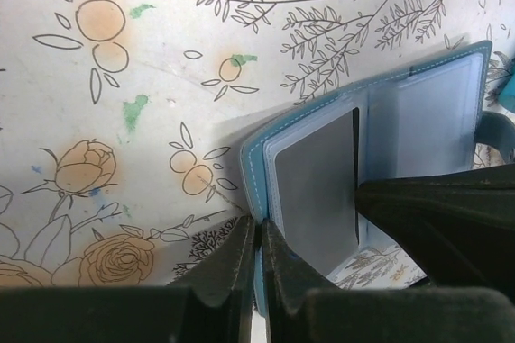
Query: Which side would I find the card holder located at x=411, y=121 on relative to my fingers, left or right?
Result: Right
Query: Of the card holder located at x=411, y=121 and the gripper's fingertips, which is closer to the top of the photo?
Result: The card holder located at x=411, y=121
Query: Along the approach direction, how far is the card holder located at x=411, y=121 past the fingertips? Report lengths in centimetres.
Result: 5.0 cm
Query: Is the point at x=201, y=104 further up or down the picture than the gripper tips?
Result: Up
